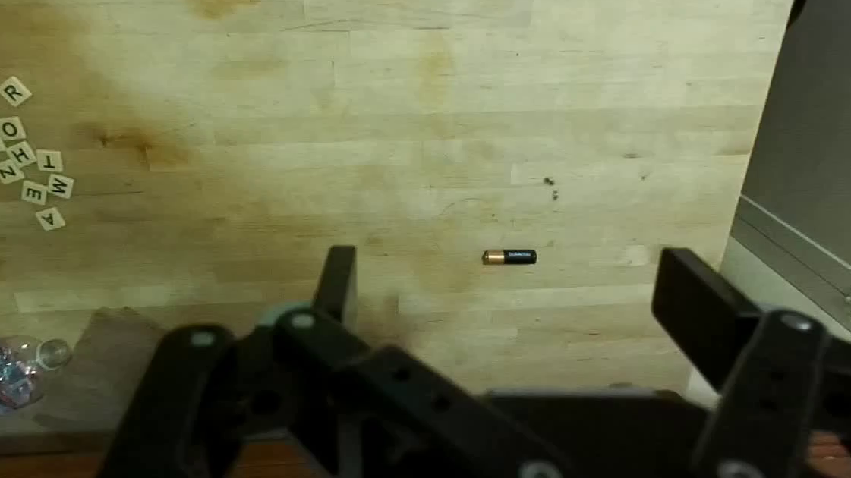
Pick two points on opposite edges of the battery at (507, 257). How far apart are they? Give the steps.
Actual span ≈ 5.4 cm
Edge pixels: (482, 257), (537, 257)
Apparent span = 537 - 482 = 55 px
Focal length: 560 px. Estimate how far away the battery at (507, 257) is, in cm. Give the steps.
Depth = focal length · actual span / apparent span = 560 · 5.4 / 55 = 55.0 cm
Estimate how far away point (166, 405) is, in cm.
9.0
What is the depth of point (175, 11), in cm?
43.3
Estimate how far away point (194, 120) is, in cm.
47.1
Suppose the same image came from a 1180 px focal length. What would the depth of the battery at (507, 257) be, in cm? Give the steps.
Depth = focal length · actual span / apparent span = 1180 · 5.4 / 55 = 115.9 cm
